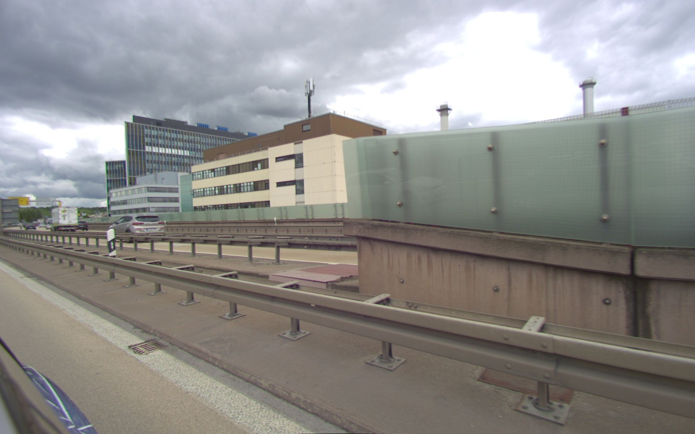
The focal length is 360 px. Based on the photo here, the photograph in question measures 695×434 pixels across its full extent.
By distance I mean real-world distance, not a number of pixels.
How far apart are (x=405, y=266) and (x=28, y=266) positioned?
1155 centimetres

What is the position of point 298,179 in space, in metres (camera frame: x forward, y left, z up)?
(57.02, 6.88, 5.63)

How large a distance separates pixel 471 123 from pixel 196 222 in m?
39.2

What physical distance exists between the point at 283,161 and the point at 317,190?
8957mm

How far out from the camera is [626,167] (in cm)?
291

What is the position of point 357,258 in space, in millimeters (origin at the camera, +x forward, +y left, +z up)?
(9162, -395, -1052)

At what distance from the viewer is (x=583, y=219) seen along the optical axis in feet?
10.4

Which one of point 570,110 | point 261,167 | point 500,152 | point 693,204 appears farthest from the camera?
point 261,167

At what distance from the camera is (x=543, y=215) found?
3.37 m

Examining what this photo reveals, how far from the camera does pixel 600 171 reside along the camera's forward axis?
10.1 ft

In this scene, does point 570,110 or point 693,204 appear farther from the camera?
point 570,110

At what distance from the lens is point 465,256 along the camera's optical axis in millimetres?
3717

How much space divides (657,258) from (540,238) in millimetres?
776

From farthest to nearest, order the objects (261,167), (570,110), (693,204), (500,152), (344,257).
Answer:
(261,167)
(344,257)
(570,110)
(500,152)
(693,204)

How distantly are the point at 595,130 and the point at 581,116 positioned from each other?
6.4 inches

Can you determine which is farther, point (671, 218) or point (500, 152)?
point (500, 152)

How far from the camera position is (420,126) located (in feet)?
13.3

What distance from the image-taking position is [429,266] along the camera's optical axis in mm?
7614

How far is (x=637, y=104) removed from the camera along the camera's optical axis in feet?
9.31

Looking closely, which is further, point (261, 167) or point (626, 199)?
point (261, 167)

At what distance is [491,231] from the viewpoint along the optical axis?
3449 mm

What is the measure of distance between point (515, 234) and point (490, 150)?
833mm

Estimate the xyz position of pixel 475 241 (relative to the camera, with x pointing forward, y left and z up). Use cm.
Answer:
(352, -130, -24)
